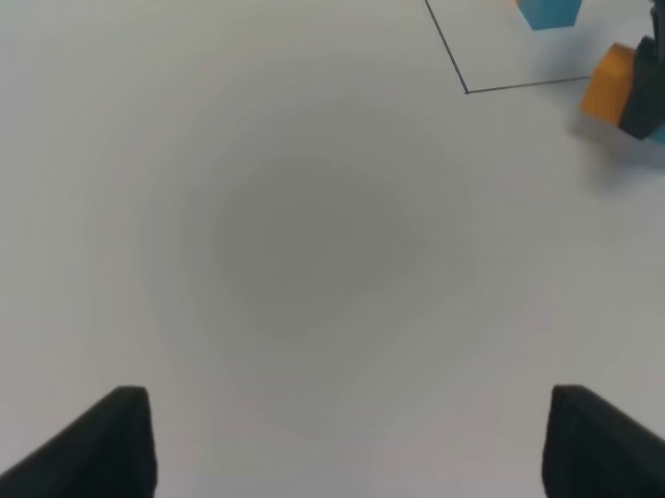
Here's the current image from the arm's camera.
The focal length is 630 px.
Input: Is the camera closer to pixel 334,437 than to pixel 59,242?
Output: Yes.
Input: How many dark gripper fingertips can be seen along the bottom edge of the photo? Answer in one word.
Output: Two
Input: Does the camera see pixel 142,155 at a greater distance than pixel 380,413?
Output: Yes.
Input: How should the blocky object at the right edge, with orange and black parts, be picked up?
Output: Grip it gently by opposite sides
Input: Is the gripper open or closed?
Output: It is open
Input: Range to the orange cube at 610,81?
Output: Around 42.7 cm.
